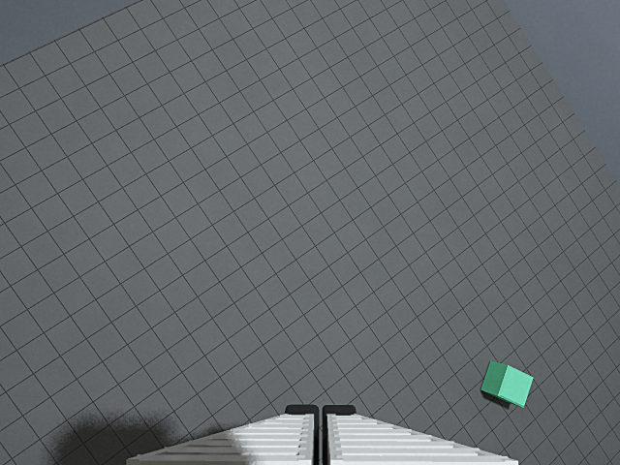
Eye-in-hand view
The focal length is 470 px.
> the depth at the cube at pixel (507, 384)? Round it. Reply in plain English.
Along the camera's viewing axis, the cube at pixel (507, 384) is 37 centimeters out.
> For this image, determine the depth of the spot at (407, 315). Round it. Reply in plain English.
In this image, the depth of the spot at (407, 315) is roughly 39 centimeters.
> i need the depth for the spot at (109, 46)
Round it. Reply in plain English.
The estimated depth of the spot at (109, 46) from the camera is 35 centimeters.
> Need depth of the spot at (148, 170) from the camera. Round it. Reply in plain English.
Looking through the camera, the spot at (148, 170) is about 35 centimeters away.
